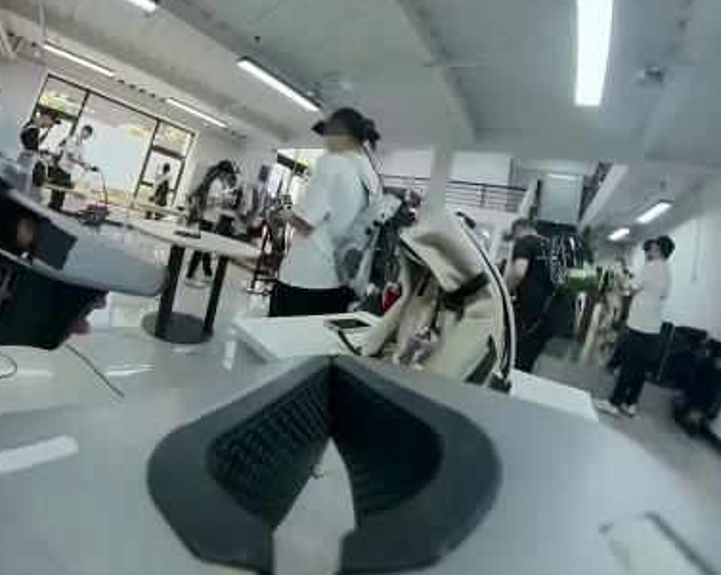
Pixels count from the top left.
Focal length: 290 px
Q: How far is the spot at (228, 132) from me, looking through this camera?
A: 4.25 meters
Q: what depth is the spot at (201, 117) at
A: 3.89 meters
Q: Find the depth of the spot at (285, 163).
A: 4.29 meters
Q: How far back from the lens is the spot at (452, 123)?
A: 3.30 meters
Q: From the camera's point of view, which is nearer: the spot at (588, 339) or the spot at (557, 207)?
A: the spot at (588, 339)
Q: Can you tell if the spot at (339, 218) is more than 2 meters away from the camera? Yes or no?
A: no
